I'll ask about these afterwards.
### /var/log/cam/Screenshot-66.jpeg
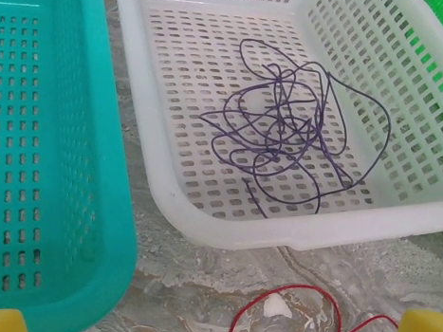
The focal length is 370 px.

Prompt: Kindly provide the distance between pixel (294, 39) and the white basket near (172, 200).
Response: 33.1 centimetres

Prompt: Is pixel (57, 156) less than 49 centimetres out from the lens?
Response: Yes

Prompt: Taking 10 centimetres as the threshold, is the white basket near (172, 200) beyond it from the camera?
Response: Yes

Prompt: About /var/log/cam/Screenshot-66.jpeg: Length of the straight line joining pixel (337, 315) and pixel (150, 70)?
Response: 21.5 centimetres

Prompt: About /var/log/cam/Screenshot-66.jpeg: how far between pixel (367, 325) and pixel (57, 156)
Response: 26.3 centimetres

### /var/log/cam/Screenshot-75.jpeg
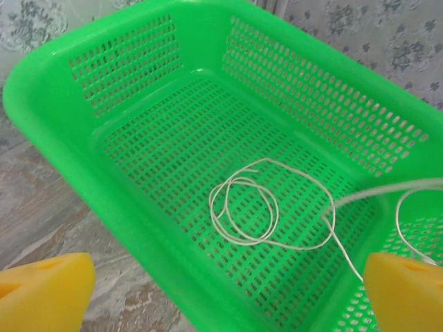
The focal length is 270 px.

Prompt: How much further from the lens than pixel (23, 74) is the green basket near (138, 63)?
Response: 8.6 centimetres

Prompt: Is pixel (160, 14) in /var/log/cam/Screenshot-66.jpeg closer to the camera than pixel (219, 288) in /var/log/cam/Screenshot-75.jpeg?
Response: No

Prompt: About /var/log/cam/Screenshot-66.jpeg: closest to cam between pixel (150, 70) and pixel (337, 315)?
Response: Pixel (150, 70)

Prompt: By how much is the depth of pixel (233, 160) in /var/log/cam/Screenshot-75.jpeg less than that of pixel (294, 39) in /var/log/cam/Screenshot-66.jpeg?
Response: 12.9 centimetres

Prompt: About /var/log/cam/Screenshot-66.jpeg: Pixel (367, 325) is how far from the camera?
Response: 27.4 centimetres

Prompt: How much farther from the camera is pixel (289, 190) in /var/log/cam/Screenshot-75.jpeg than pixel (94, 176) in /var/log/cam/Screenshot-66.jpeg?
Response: 12.1 centimetres

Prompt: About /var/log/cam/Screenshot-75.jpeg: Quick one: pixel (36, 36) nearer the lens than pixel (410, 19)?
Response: Yes

